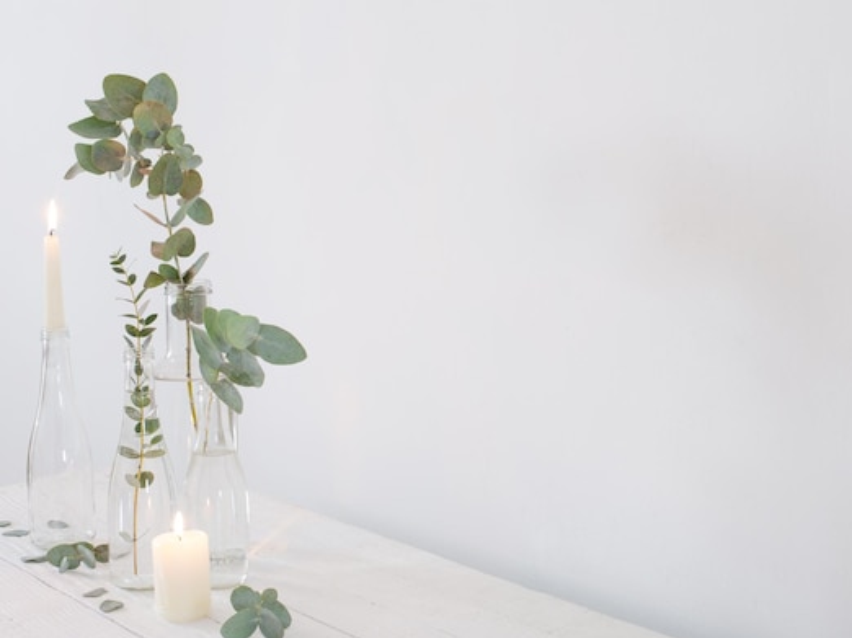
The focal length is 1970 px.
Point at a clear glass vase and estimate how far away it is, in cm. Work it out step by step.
Location: (139, 478)
Edge pixels: (134, 588), (146, 348)
Apparent size = sqrt((146 - 134)**2 + (588 - 348)**2) = 240 px
Physical size ~ 25.1 cm
Depth = focal length * physical size / apparent size = 1970 * 25.1 / 240 = 206.0 cm
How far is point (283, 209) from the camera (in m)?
2.437
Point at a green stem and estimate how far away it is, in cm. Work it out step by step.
Location: (141, 438)
Edge pixels: (134, 287), (137, 571)
Apparent size = sqrt((137 - 134)**2 + (571 - 287)**2) = 284 px
Physical size ~ 29.7 cm
Depth = focal length * physical size / apparent size = 1970 * 29.7 / 284 = 206.0 cm
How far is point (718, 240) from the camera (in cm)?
195.3
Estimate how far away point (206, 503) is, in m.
2.064
